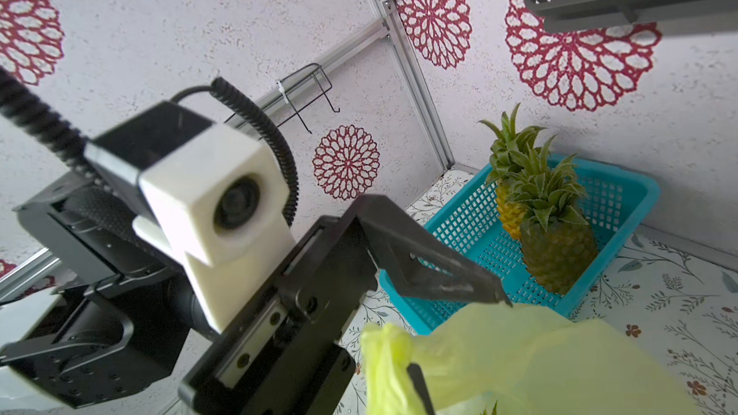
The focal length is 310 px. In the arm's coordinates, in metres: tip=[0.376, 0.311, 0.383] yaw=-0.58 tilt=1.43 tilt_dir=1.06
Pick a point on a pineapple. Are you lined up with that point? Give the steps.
Pineapple: at (512, 141)
Spot straight below the gripper: below the image
Error right in the image ~ 0.105 m
Error up in the image ~ 0.367 m
Image right, in the arm's axes = (cos(yaw), sin(yaw)) = (cos(-0.58), sin(-0.58)) = (0.836, -0.548)
Image up, in the arm's axes = (-sin(yaw), cos(yaw)) = (0.548, 0.836)
Move = error right * image right + error up * image up = 0.105 * (0.836, -0.548) + 0.367 * (0.548, 0.836) = (0.289, 0.249) m
Goal = tip + move = (0.376, 0.311) + (0.289, 0.249) = (0.665, 0.560) m
Length of the move = sqrt(0.289**2 + 0.249**2) = 0.381 m
Lined up (within 0.02 m)? 0.381 >= 0.02, so no
